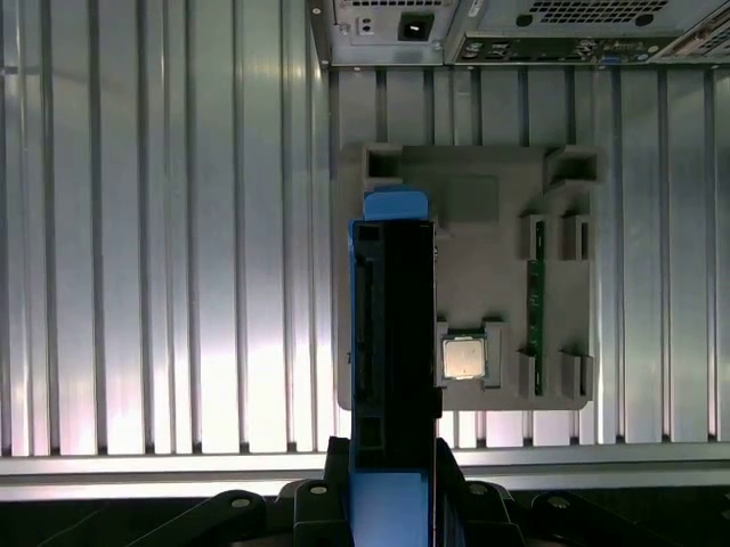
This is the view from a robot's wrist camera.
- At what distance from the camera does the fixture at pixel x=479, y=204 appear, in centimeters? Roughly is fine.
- 37 centimeters
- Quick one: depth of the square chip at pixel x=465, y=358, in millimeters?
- 359 millimeters
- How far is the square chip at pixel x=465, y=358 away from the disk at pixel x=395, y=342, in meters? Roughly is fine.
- 0.25 meters
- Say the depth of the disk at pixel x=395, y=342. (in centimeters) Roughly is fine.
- 12 centimeters
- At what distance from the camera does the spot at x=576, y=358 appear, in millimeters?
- 355 millimeters
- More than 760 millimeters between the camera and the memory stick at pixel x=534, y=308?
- no
